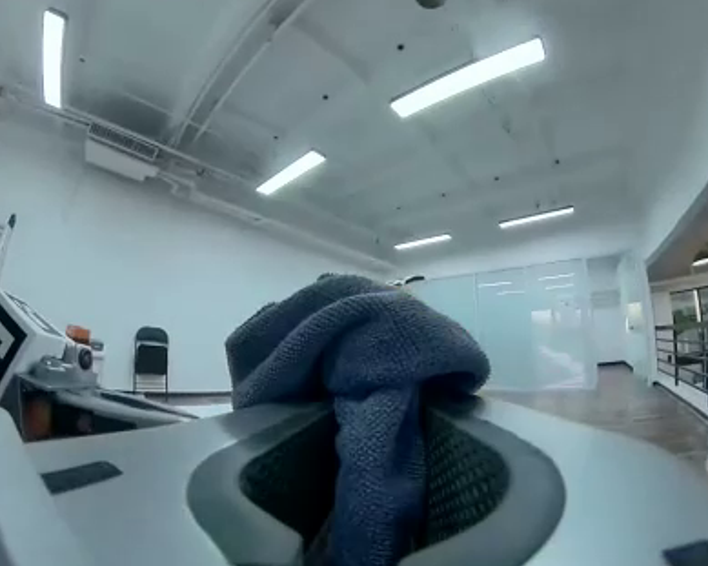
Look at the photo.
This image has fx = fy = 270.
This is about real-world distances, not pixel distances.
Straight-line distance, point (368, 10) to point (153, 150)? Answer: 296.4 cm
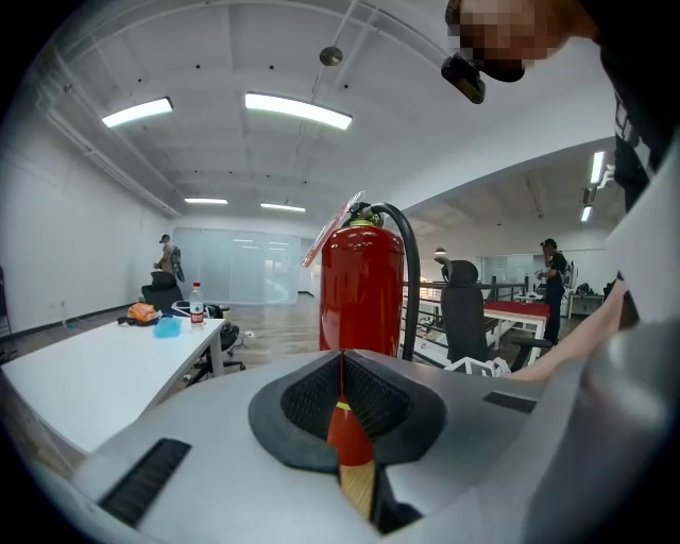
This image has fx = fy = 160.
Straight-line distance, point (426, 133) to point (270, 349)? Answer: 397.5 cm
